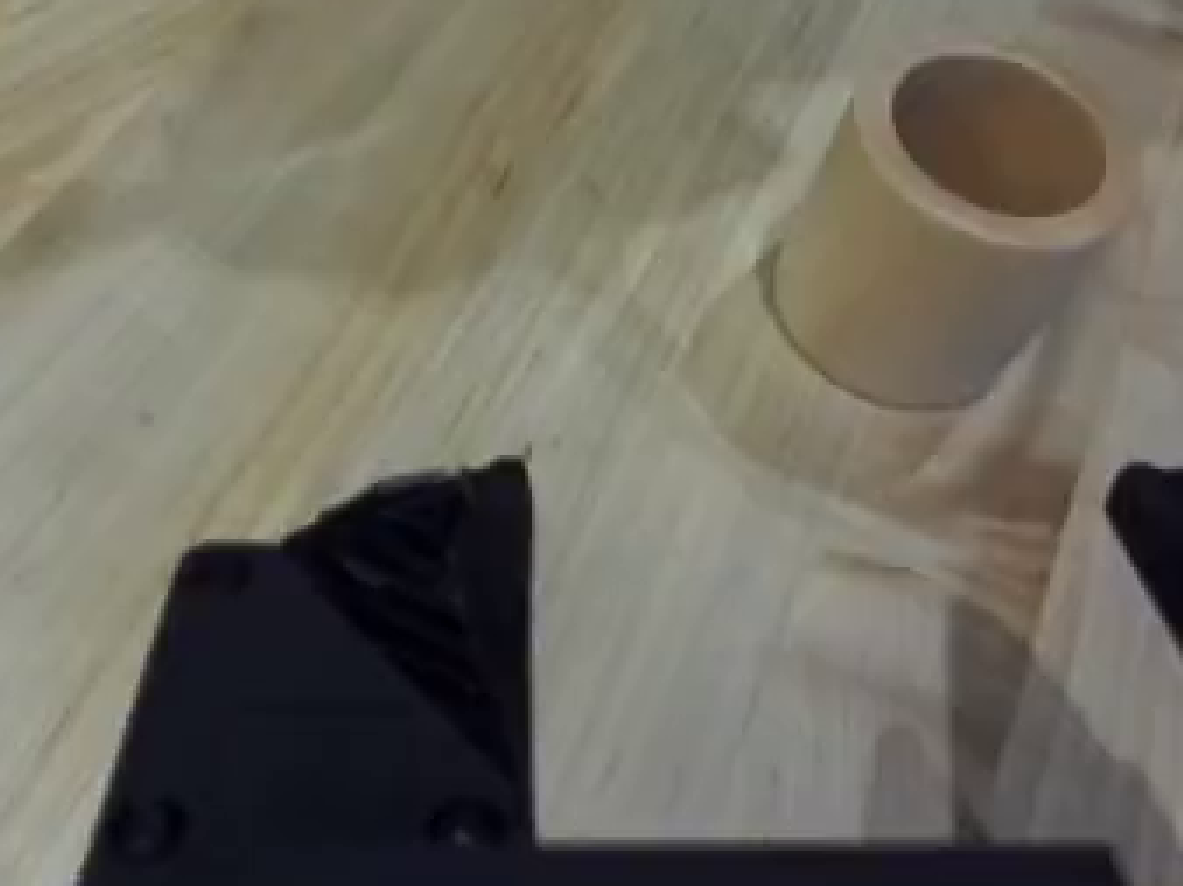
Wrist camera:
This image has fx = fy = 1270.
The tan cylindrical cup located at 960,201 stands 0.06 meters high.
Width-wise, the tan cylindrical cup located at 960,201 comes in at 0.06 meters.
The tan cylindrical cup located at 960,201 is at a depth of 0.24 meters.
